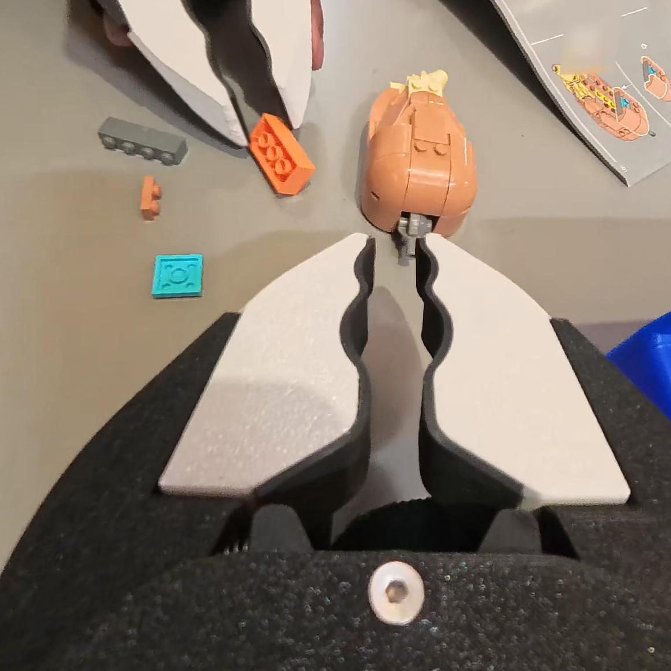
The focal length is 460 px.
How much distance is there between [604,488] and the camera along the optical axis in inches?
2.52

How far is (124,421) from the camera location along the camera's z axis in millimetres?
80

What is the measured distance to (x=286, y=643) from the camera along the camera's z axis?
0.171 feet

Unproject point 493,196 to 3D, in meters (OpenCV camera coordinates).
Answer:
(0.078, -0.069, 0.208)

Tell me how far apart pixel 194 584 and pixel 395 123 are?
17.3cm

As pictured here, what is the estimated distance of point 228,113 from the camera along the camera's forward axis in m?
0.185

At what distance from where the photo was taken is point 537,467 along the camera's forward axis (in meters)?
0.067

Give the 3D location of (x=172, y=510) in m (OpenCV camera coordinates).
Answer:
(-0.020, 0.022, 0.069)

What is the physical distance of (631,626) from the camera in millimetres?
49

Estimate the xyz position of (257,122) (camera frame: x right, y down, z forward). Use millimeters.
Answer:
(-32, -95, 196)

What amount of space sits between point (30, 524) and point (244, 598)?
0.105 ft

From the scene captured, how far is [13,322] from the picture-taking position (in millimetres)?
173

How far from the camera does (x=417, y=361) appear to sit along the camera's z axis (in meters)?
0.177

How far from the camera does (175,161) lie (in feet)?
0.650
